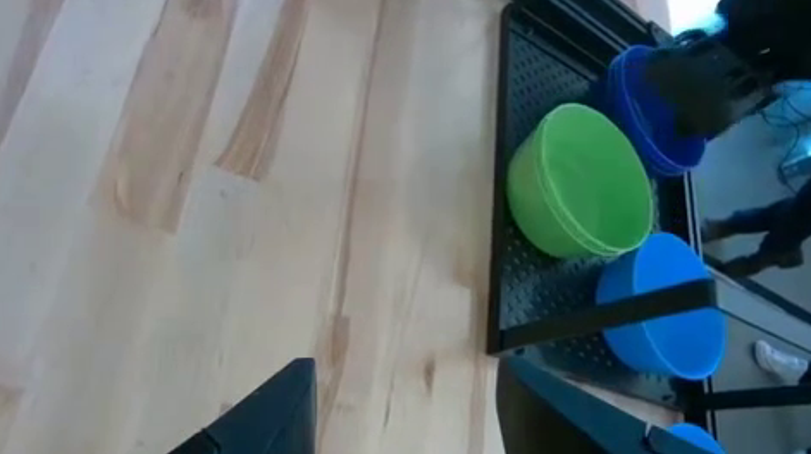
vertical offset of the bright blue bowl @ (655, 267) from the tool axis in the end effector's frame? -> 9.3 centimeters down.
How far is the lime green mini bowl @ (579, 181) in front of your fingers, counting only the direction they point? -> 37.4 centimeters.
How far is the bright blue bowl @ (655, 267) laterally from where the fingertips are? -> 23.7 centimeters to the right.
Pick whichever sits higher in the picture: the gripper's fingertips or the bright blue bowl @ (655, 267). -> The bright blue bowl @ (655, 267).
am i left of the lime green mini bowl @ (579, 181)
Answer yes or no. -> Yes.
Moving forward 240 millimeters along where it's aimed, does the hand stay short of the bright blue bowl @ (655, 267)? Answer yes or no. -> Yes.
